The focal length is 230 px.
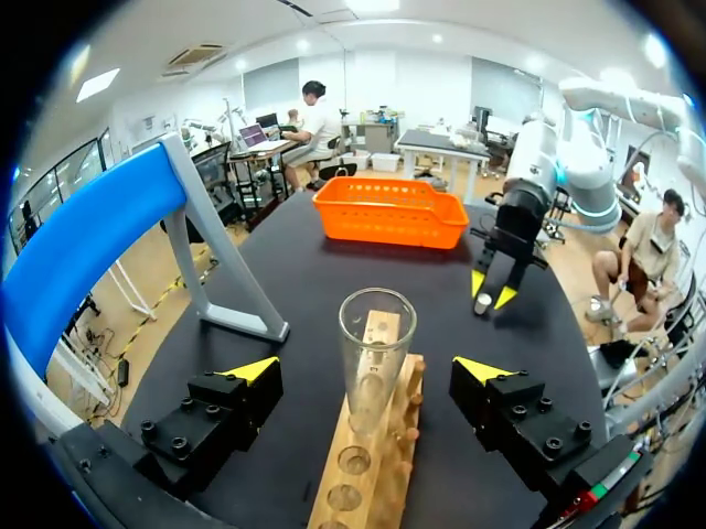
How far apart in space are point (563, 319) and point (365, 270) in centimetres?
37.0

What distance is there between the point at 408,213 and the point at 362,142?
368.0cm

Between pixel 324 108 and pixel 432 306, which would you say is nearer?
pixel 432 306

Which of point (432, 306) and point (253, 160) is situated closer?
point (432, 306)

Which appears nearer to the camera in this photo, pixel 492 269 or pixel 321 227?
pixel 492 269

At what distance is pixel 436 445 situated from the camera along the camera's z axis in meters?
0.19

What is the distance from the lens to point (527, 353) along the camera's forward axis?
25.9 centimetres

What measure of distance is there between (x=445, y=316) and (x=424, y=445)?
18.2cm

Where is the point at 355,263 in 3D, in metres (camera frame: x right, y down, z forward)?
(-0.015, -0.020, 0.409)

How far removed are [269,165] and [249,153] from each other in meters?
0.68

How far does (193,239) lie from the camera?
1161mm

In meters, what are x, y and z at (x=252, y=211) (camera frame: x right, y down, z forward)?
(-1.106, -0.638, 2.060)

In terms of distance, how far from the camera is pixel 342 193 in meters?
0.53

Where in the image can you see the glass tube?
(375, 336)

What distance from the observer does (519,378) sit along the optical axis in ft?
0.24

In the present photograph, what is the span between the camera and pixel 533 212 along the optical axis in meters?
0.24

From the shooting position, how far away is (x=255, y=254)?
0.44 meters

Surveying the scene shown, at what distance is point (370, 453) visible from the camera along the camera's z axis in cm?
12.2
